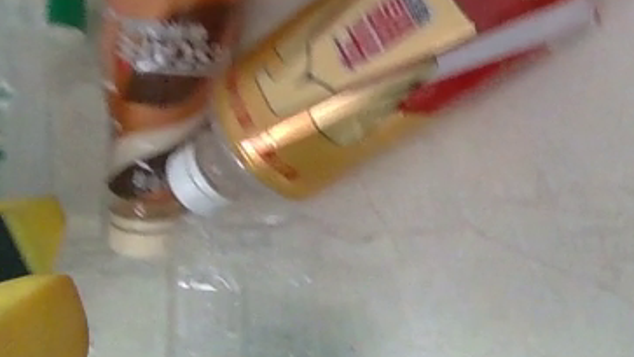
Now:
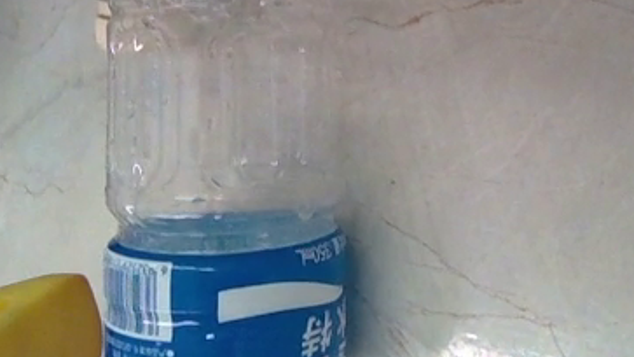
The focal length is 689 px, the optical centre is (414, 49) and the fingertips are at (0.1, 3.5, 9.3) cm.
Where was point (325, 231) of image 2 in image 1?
out of view
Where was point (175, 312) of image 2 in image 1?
out of view
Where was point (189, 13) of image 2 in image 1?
[232, 260]
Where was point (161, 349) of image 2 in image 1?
out of view
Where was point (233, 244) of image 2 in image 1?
out of view
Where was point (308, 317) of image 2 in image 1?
out of view
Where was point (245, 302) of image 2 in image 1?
out of view
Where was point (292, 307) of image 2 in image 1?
out of view
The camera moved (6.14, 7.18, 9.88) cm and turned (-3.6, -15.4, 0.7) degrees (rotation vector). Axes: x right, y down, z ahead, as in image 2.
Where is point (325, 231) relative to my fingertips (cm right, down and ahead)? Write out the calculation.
In image 1: out of view, so can't triangulate
Depth by eye ≈ 18.5 cm
Right of the camera = (x − centre x) × depth ÷ focal length = (325 − 414) × 18.5 ÷ 689 = -2.4 cm
Down from the camera = (y − centre y) × depth ÷ focal length = (231 − 49) × 18.5 ÷ 689 = 4.9 cm
From the fingertips = (right, down, depth) − fingertips = (-2.4, 4.9, 18.5) − (0.1, 3.5, 9.3) = (-2.5, 1.4, 9.2) cm
Between the fingers? no
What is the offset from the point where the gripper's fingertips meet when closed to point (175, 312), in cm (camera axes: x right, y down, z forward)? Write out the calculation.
In image 1: out of view, so can't triangulate
Depth by eye ≈ 16.0 cm
Right of the camera = (x − centre x) × depth ÷ focal length = (175 − 414) × 16.0 ÷ 689 = -5.6 cm
Down from the camera = (y − centre y) × depth ÷ focal length = (312 − 49) × 16.0 ÷ 689 = 6.1 cm
From the fingertips = (right, down, depth) − fingertips = (-5.6, 6.1, 16.0) − (0.1, 3.5, 9.3) = (-5.7, 2.6, 6.7) cm
Between the fingers? no
